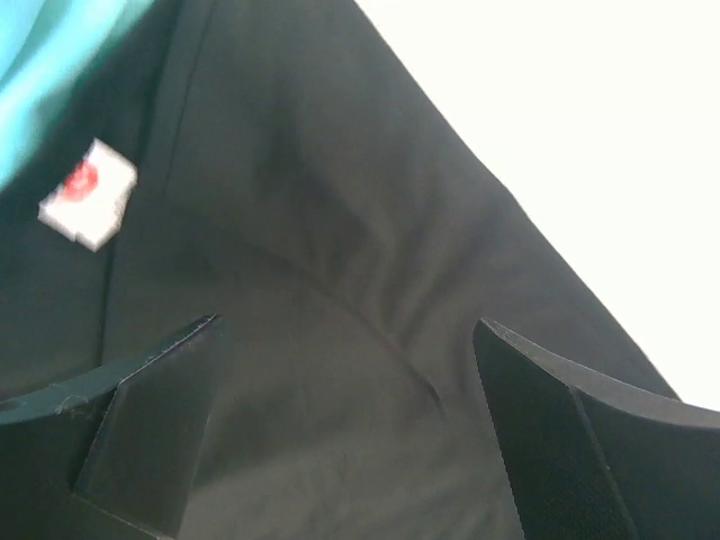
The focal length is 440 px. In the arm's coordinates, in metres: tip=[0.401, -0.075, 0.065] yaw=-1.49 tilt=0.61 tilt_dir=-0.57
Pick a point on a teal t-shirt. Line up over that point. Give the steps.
Teal t-shirt: pixel (51, 38)
Spot straight below the gripper: (303, 272)
Error right in the image ≈ -0.072 m
Error up in the image ≈ 0.087 m
Image right, in the arm's axes = (cos(yaw), sin(yaw)) = (cos(-1.49), sin(-1.49)) = (0.081, -0.997)
Image up, in the arm's axes = (-sin(yaw), cos(yaw)) = (0.997, 0.081)
Move = error right * image right + error up * image up = -0.072 * (0.081, -0.997) + 0.087 * (0.997, 0.081) = (0.081, 0.079) m
New position = tip + move = (0.401, -0.075) + (0.081, 0.079) = (0.482, 0.004) m
Length of the move = sqrt(0.081^2 + 0.079^2) = 0.113 m
Already lined up (within 0.02 m)? 0.113 >= 0.02, so no
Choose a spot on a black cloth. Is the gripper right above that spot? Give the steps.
Black cloth: pixel (311, 207)
Spot straight below the gripper: (303, 272)
Error right in the image ≈ 0.003 m
Error up in the image ≈ 0.029 m
Image right, in the arm's axes = (cos(yaw), sin(yaw)) = (cos(-1.49), sin(-1.49)) = (0.081, -0.997)
Image up, in the arm's axes = (-sin(yaw), cos(yaw)) = (0.997, 0.081)
Move = error right * image right + error up * image up = 0.003 * (0.081, -0.997) + 0.029 * (0.997, 0.081) = (0.029, -0.001) m
New position = tip + move = (0.401, -0.075) + (0.029, -0.001) = (0.430, -0.076) m
Length of the move = sqrt(0.029^2 + (-0.001)^2) = 0.029 m
Lined up (within 0.02 m)? 0.029 >= 0.02, so no
